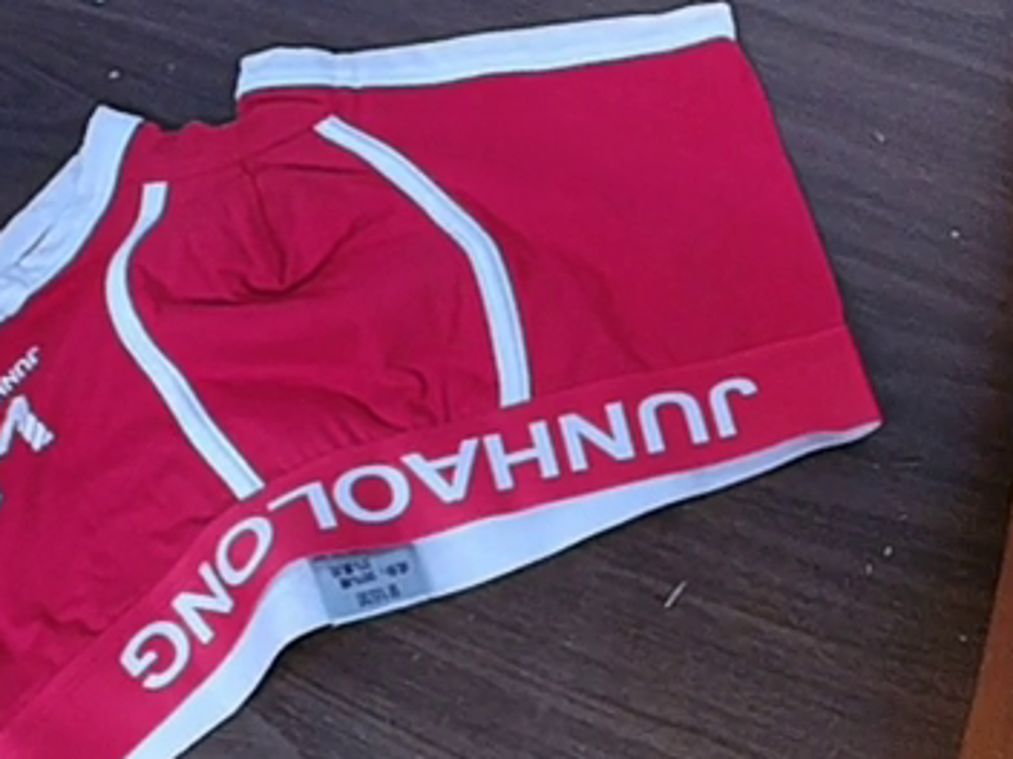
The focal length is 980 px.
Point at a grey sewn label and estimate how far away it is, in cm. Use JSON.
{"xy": [358, 582], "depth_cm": 29.1}
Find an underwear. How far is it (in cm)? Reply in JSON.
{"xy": [300, 366], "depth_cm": 32.3}
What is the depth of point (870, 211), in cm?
33.1
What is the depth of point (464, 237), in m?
0.34
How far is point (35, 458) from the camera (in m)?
0.32
